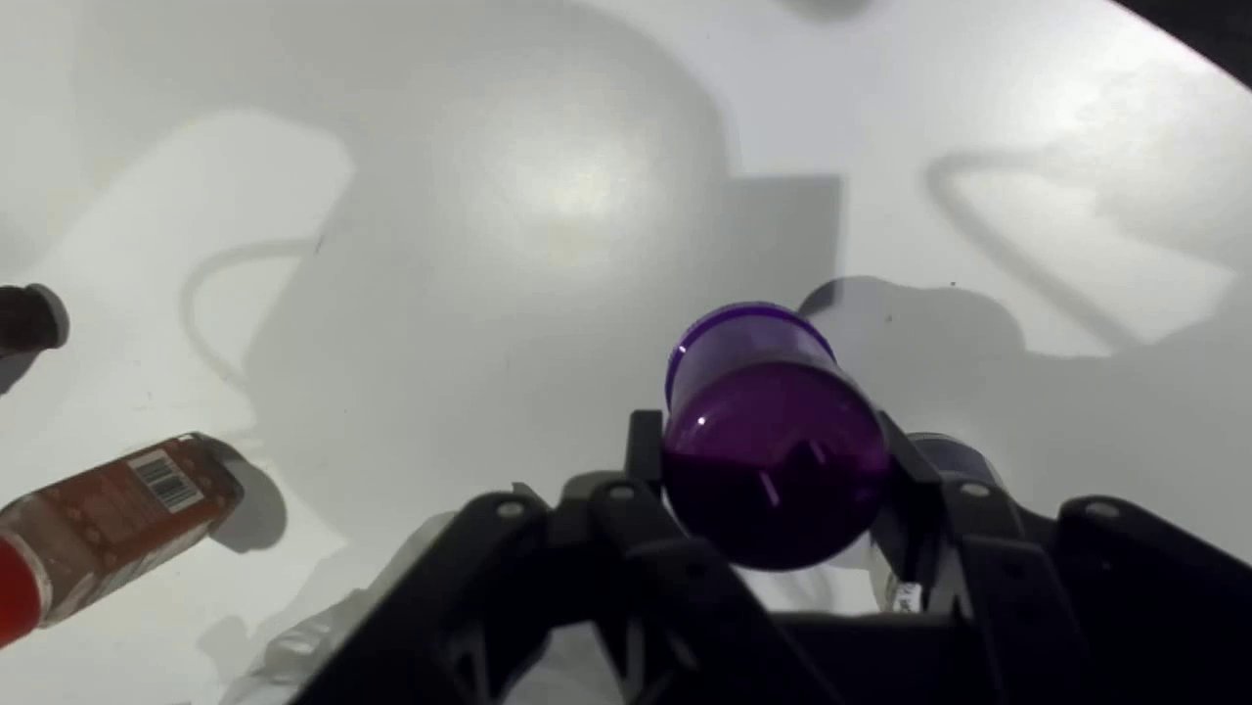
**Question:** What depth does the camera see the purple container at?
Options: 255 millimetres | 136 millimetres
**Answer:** 136 millimetres

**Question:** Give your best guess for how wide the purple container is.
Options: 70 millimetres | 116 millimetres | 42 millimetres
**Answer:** 42 millimetres

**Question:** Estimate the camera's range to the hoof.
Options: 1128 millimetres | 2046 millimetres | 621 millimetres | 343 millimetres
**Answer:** 343 millimetres

